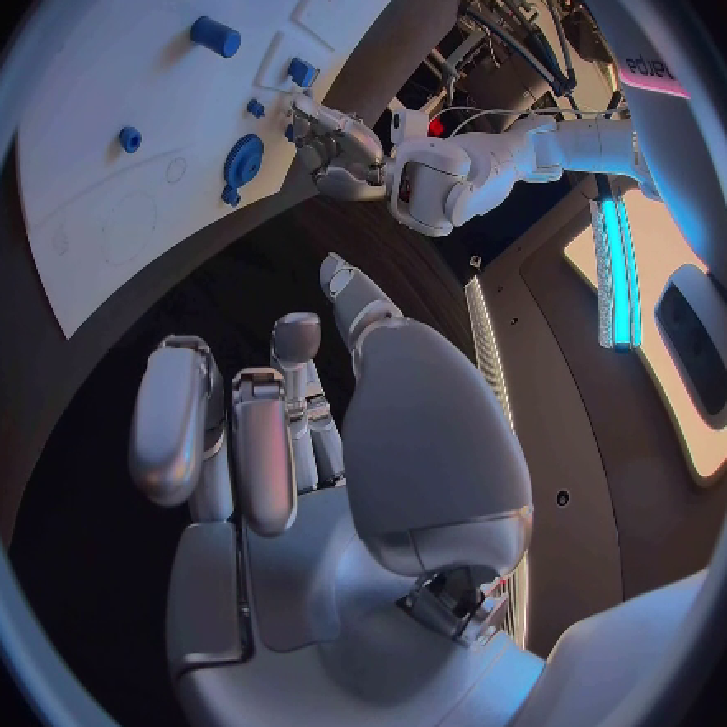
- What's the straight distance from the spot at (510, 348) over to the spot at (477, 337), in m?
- 0.431 m
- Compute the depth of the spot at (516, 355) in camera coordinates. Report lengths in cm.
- 170.1 cm
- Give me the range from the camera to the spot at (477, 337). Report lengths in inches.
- 85.8 in
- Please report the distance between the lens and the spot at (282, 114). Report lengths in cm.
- 21.1 cm
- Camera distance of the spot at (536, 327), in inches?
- 65.0 in
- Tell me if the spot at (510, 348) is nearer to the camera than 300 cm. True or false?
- true
